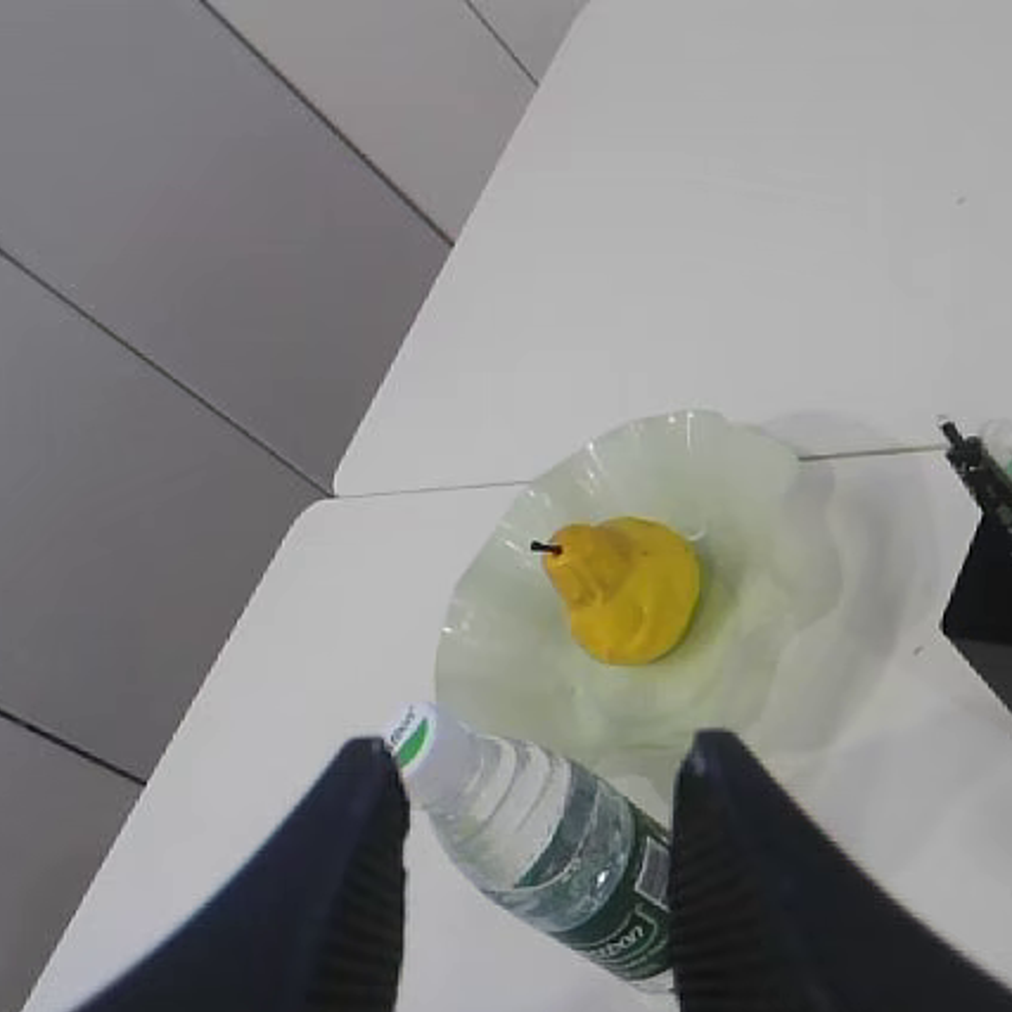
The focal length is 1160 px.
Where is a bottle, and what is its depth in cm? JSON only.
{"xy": [541, 835], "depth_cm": 40.5}
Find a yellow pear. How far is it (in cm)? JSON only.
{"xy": [624, 574], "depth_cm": 55.6}
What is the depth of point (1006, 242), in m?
0.61
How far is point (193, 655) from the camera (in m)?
1.39
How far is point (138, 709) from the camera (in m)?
1.34
